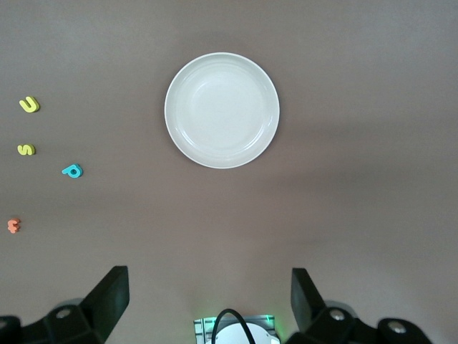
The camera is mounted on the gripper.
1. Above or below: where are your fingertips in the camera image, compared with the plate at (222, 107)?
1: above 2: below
2
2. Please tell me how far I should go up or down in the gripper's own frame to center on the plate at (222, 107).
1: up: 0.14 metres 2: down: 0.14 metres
1
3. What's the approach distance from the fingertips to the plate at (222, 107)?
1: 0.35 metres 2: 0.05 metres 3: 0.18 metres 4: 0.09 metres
1
